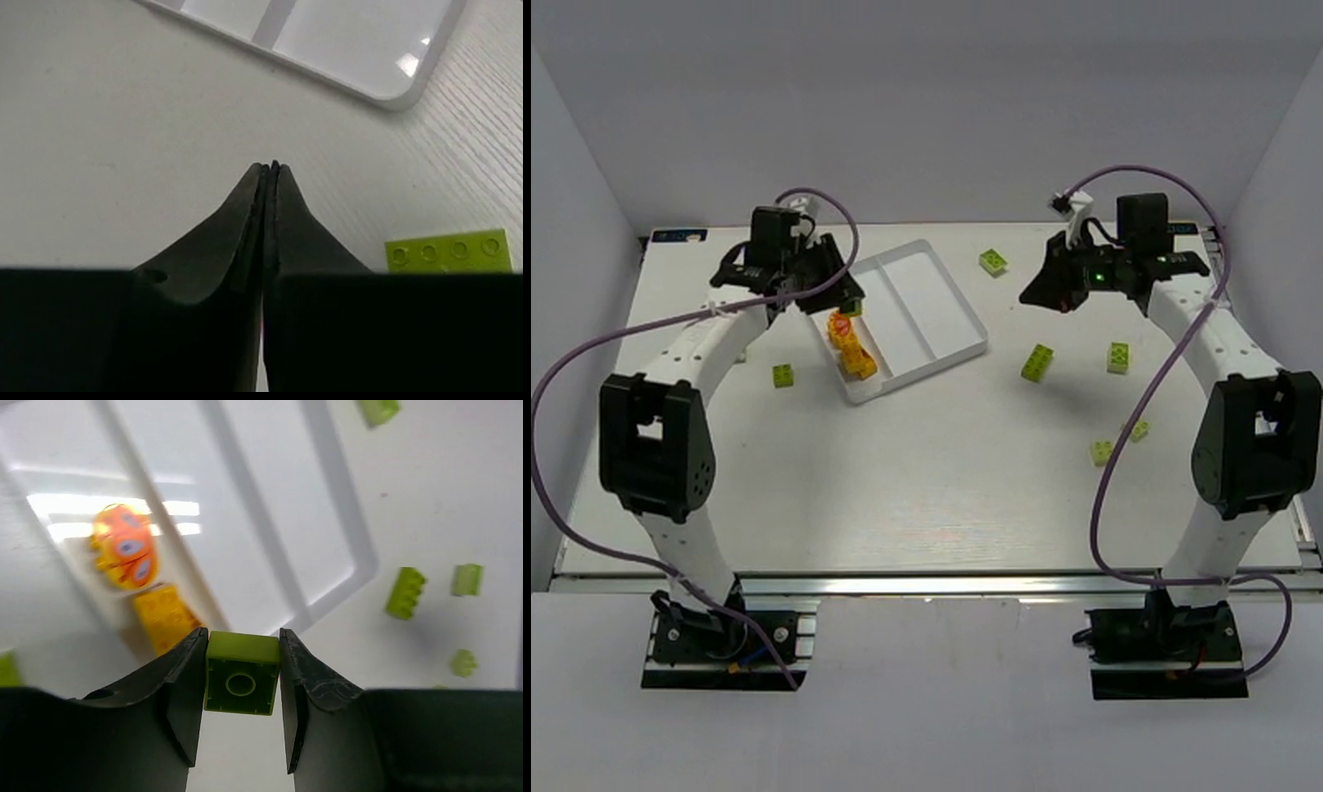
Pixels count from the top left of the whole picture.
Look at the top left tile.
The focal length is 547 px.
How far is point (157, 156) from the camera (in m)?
0.38
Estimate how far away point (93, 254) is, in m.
0.38
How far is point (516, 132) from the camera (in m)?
0.30
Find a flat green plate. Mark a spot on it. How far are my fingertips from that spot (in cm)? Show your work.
Where the fingertips would meet: pixel (270, 177), depth ~ 14.9 cm
Flat green plate: pixel (449, 252), depth ~ 28.6 cm
Ahead = object depth - fingertip depth = 28.6 - 14.9 = 13.7 cm
Right of the fingertips ~ 8.8 cm
Down from the fingertips ~ 5.5 cm
Total distance = sqrt(ahead**2 + right**2 + down**2) = sqrt(13.7**2 + 8.8**2 + 5.5**2) = 17.2 cm
